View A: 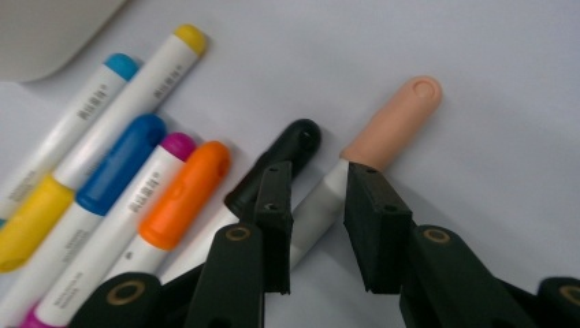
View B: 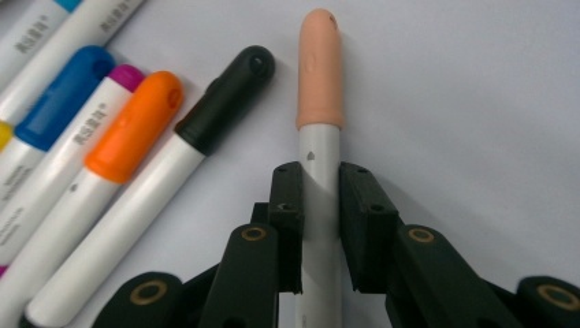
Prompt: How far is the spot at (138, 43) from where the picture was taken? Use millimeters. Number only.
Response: 133

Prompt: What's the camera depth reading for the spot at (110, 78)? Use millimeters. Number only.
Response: 117

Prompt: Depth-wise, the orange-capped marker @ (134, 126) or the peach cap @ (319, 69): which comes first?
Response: peach cap

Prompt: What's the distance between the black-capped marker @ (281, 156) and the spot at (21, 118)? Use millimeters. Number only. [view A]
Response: 141

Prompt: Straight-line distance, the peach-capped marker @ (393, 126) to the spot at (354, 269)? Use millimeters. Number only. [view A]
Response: 58

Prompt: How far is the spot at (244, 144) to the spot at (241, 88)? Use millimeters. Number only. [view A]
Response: 27

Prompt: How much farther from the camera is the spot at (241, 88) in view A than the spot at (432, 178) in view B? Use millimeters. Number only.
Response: 25

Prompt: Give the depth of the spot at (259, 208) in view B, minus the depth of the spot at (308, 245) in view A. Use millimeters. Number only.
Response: -29

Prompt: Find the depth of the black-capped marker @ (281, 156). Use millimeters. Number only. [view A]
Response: 115

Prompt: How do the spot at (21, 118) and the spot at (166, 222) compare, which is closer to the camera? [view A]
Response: spot at (166, 222)

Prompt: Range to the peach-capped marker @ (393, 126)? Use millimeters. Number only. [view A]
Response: 113

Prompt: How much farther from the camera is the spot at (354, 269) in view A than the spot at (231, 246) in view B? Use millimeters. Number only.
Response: 53

